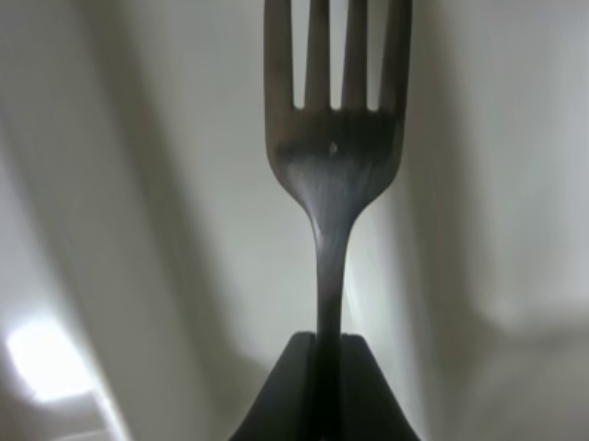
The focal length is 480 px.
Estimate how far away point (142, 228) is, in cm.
19.1
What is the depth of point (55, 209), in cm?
15.9
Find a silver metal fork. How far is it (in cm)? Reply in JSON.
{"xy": [333, 147], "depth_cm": 8.5}
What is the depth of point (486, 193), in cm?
19.4
